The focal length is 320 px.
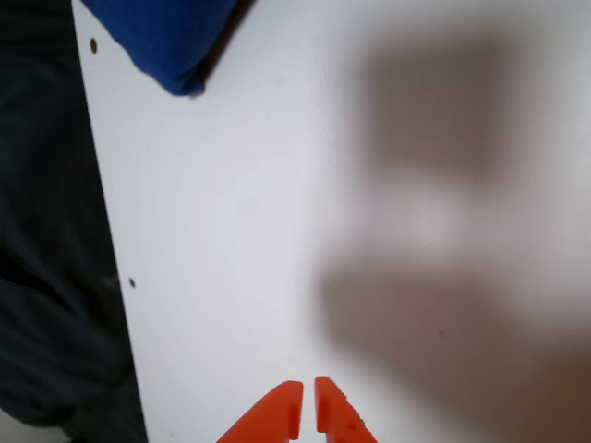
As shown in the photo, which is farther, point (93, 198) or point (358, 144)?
point (93, 198)

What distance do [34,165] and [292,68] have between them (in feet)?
0.914

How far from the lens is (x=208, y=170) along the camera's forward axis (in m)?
0.155

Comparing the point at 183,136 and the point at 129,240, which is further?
the point at 129,240

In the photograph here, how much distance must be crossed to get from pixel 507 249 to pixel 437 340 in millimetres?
41

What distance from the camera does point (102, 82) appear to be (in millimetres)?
183

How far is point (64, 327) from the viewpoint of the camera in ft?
1.251

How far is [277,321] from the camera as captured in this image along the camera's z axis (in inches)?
6.31

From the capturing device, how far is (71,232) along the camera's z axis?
31.9cm

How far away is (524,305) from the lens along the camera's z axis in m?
0.097

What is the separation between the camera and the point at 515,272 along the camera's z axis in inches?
3.76

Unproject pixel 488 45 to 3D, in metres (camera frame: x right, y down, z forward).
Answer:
(0.051, -0.047, 0.083)

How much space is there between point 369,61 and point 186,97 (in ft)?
0.289

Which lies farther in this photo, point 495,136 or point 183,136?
point 183,136

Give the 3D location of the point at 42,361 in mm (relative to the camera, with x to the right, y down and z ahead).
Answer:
(-328, 176, 417)

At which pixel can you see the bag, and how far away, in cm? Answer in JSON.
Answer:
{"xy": [166, 41], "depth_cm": 10.3}

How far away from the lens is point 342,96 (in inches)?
4.26

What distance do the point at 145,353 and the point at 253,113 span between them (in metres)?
0.228
